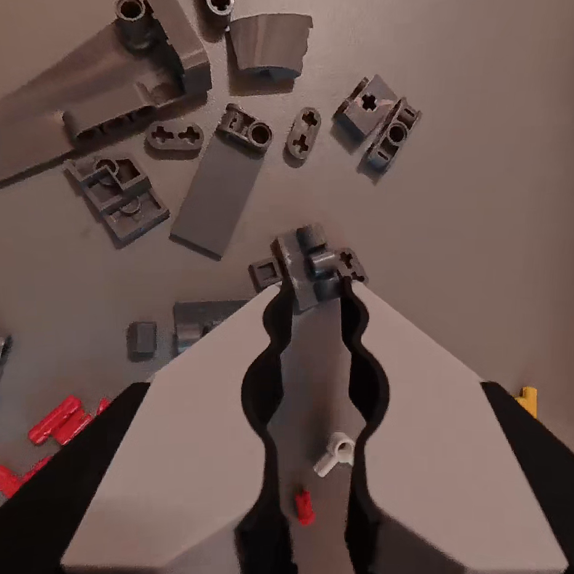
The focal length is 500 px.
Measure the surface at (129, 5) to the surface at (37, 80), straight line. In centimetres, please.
3.0 centimetres

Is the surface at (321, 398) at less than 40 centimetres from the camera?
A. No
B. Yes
B

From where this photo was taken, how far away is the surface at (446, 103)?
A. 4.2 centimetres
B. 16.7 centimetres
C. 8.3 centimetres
B

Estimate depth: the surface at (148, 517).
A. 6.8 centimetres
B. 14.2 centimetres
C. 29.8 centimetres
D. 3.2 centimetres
A

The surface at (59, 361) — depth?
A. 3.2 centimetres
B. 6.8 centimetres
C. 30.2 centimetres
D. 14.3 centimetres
D

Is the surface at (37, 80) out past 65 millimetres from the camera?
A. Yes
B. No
A

